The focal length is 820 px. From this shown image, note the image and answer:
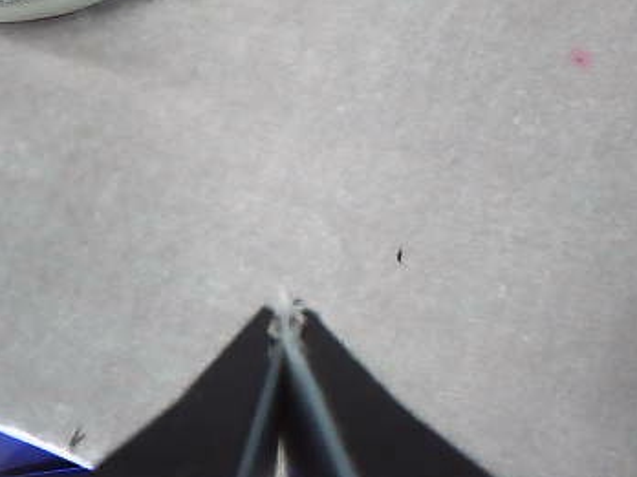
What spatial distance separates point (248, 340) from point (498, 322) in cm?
26.4

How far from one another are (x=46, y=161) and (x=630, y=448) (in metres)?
0.294

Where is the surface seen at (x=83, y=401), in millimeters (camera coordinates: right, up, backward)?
(-103, -71, -368)

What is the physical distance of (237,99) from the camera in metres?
0.409

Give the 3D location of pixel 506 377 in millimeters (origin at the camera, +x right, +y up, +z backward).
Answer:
(78, -58, -356)

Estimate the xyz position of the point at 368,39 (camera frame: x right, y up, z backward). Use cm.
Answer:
(2.6, 10.1, -41.3)

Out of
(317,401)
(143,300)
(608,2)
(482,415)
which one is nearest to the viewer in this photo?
(317,401)

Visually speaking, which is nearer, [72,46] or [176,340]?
[176,340]

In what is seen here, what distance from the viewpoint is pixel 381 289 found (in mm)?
372

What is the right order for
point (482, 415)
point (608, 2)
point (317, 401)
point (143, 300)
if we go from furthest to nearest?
point (608, 2) → point (143, 300) → point (482, 415) → point (317, 401)

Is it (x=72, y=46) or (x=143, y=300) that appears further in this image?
(x=72, y=46)

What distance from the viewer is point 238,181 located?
395 millimetres

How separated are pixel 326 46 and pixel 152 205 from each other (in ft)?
0.390

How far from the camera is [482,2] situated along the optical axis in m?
0.413

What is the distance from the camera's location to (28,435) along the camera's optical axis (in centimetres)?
36.5

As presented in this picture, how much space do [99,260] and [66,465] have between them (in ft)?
0.297

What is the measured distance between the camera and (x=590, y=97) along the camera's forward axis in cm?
39.1

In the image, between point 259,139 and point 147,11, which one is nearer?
point 259,139

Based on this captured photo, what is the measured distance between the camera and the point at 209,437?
89 mm

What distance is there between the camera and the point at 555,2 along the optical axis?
0.409 m

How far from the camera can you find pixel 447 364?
360mm

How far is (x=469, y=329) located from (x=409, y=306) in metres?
0.027

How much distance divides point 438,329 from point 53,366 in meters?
0.172
